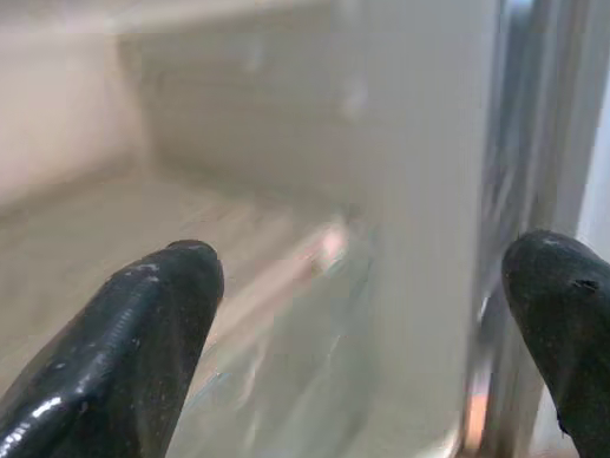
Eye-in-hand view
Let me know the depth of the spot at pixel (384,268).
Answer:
13.2 in
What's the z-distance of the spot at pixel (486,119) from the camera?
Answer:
10.0 in
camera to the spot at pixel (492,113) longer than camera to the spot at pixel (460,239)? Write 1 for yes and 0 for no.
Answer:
0
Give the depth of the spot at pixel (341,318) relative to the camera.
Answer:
13.1 in
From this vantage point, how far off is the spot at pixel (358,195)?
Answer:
12.6 in
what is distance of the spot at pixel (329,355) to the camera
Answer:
13.2 in
